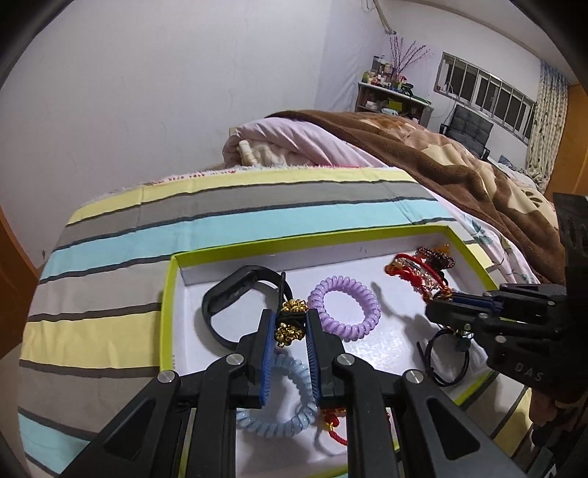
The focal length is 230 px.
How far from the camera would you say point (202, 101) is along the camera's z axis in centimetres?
89.9

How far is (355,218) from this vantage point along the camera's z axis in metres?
0.252

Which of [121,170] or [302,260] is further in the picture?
[121,170]

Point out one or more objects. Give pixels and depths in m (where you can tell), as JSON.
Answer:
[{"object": "blue coil", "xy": [290, 401], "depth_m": 0.115}, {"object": "tray", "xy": [167, 313], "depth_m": 0.118}, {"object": "black band", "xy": [235, 298]}]

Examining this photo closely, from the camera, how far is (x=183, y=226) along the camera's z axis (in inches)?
8.40

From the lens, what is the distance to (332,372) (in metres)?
0.075

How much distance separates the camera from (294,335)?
121 millimetres

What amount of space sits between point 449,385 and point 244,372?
15.3 centimetres

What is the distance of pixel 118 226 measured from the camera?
205 millimetres

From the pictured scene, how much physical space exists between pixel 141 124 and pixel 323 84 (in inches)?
55.51

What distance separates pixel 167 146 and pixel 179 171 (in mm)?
174

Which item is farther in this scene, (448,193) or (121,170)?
(121,170)

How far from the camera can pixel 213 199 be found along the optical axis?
248 mm

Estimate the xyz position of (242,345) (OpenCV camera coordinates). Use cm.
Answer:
(-2.1, 3.8, 9.1)

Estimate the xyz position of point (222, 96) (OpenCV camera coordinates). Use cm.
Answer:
(-37.4, -87.3, 96.1)

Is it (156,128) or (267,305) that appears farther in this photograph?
(156,128)

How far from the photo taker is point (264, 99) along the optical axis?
3.825ft

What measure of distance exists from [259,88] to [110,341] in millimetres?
1453
